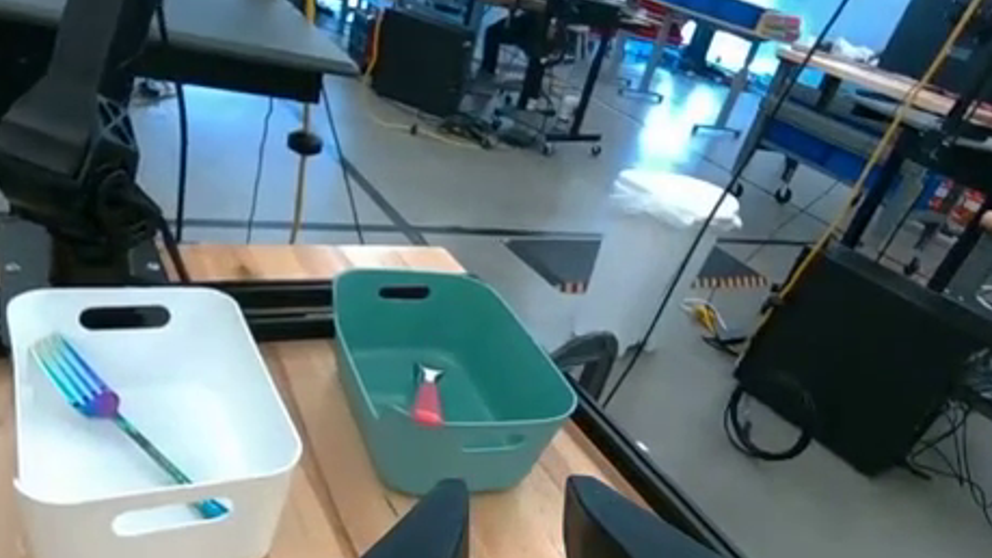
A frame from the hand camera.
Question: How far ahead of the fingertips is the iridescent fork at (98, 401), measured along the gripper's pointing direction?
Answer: Roughly 324 mm.

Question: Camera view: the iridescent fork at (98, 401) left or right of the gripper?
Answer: The answer is left.

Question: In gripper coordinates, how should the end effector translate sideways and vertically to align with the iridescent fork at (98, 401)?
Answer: Shift 245 mm to the left and 114 mm down.

